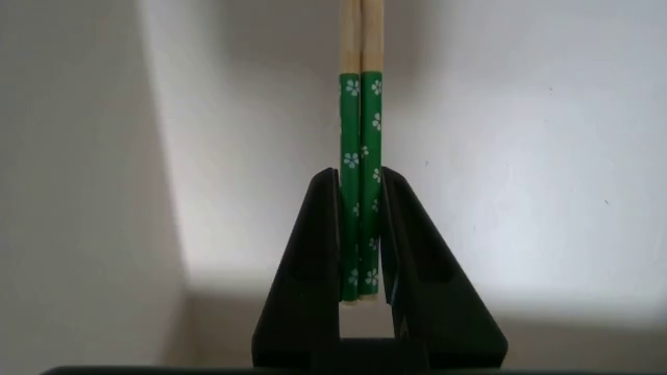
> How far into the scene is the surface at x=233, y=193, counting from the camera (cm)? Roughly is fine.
Somewhere near 19 centimetres.
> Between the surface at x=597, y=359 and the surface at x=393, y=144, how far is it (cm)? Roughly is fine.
About 21 centimetres, straight-line.
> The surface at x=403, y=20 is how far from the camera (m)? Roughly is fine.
That's 0.14 metres.
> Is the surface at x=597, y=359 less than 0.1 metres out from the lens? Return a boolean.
false
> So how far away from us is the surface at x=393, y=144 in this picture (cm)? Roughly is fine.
17 centimetres from the camera.
